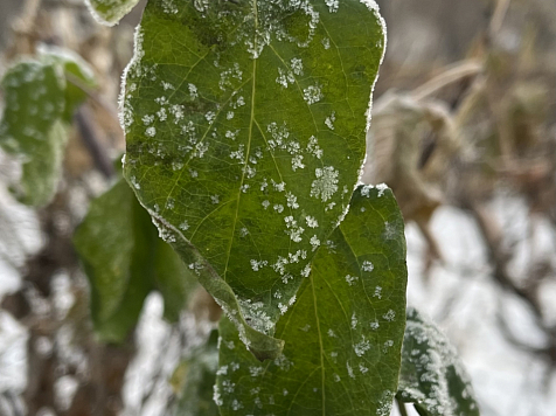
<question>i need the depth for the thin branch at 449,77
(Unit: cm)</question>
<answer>~25.8 centimetres</answer>
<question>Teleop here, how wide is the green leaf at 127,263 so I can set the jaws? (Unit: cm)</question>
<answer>~2.3 centimetres</answer>
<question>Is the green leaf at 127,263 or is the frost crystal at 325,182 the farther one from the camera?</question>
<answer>the green leaf</answer>
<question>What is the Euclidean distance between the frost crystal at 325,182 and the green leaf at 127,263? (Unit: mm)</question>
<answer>~85 millimetres</answer>
